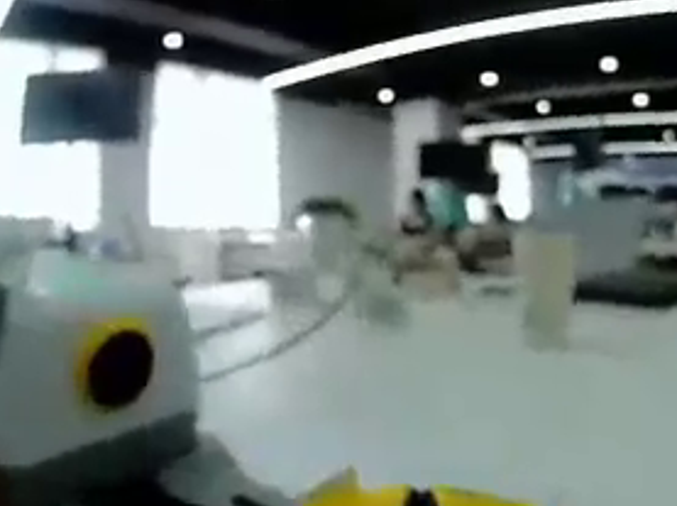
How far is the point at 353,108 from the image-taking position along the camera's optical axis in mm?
6112

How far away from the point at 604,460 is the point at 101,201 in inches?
177.48

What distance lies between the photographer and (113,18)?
4011 mm

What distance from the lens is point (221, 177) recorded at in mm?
5012

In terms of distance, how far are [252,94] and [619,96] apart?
3.970 meters

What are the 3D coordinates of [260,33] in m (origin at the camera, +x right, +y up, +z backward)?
(-0.813, 2.139, -4.752)

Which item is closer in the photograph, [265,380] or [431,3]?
[265,380]

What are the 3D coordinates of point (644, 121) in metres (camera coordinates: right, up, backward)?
(3.261, 1.455, -4.799)

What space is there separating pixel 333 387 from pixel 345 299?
0.389 m

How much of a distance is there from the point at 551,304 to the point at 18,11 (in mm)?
4798

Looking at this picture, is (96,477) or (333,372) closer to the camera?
(96,477)

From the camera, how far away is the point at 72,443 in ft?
0.380

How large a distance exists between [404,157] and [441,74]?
108.6 cm

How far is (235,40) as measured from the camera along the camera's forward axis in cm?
462.4

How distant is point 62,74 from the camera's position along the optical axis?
2.064 m

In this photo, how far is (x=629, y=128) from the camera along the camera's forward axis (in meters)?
4.890

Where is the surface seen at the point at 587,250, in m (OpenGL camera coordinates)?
(0.792, 0.008, -1.527)

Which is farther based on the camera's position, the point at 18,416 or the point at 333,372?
the point at 333,372

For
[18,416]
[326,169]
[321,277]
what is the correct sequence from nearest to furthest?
[18,416]
[321,277]
[326,169]

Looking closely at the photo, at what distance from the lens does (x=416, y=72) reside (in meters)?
5.625

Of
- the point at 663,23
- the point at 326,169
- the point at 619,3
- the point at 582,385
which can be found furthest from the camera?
the point at 326,169

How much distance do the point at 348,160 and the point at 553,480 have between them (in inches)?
233.35

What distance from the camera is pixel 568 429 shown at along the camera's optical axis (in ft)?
1.022
